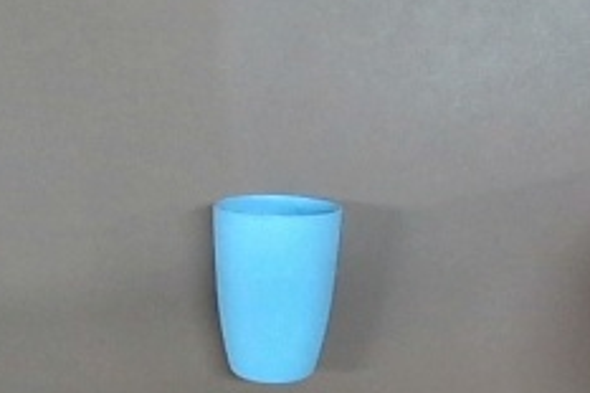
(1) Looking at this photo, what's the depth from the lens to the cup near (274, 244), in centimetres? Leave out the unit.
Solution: 56.9
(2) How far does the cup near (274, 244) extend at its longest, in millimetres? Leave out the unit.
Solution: 119
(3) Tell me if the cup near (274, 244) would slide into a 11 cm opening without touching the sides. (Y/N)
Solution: Y
